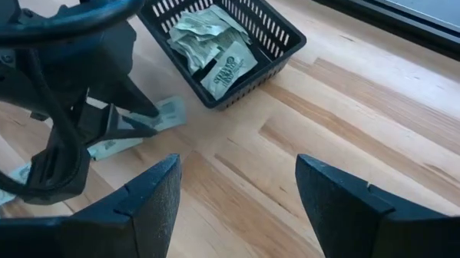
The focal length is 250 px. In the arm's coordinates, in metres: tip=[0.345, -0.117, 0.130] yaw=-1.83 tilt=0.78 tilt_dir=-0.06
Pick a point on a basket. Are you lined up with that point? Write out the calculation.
Basket: at (222, 28)
Spot straight below the gripper: (258, 196)
Offset right in the picture ≈ -0.027 m
Offset up in the picture ≈ 0.177 m
Picture right, in the arm's axes = (cos(yaw), sin(yaw)) = (cos(-1.83), sin(-1.83)) = (-0.256, -0.967)
Picture up, in the arm's axes = (-sin(yaw), cos(yaw)) = (0.967, -0.256)
Move = offset right × picture right + offset up × picture up = -0.027 × (-0.256, -0.967) + 0.177 × (0.967, -0.256) = (0.178, -0.019) m
New position = tip + move = (0.345, -0.117) + (0.178, -0.019) = (0.523, -0.136) m
Length of the move = √(0.178² + (-0.019)²) = 0.179 m
Lined up (within 0.02 m)? 0.179 ≥ 0.02, so no
